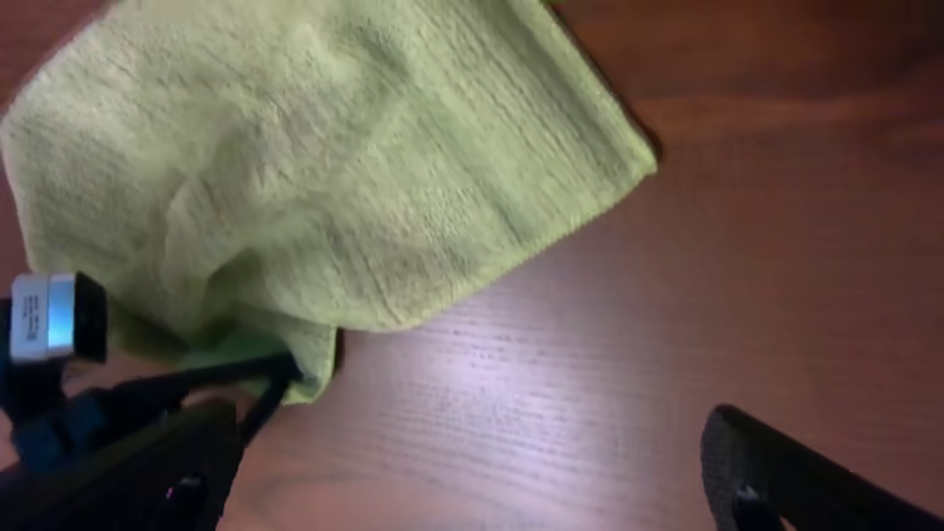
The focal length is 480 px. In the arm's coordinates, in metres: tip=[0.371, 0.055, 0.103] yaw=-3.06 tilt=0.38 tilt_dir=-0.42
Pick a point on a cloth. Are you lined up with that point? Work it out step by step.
Cloth: at (297, 162)
Spot straight below the gripper: (558, 284)
Error right in the picture: about -0.126 m
Error up in the picture: about 0.047 m
Picture right, in the arm's axes = (cos(yaw), sin(yaw)) = (cos(-3.06), sin(-3.06)) = (-0.997, -0.082)
Picture up, in the arm's axes = (-sin(yaw), cos(yaw)) = (0.082, -0.997)
Move = error right * picture right + error up * picture up = -0.126 * (-0.997, -0.082) + 0.047 * (0.082, -0.997) = (0.129, -0.037) m
Goal = tip + move = (0.371, 0.055) + (0.129, -0.037) = (0.500, 0.018) m
Length of the move = sqrt(0.129^2 + (-0.037)^2) = 0.134 m
Lined up (within 0.02 m)? 0.134 >= 0.02, so no
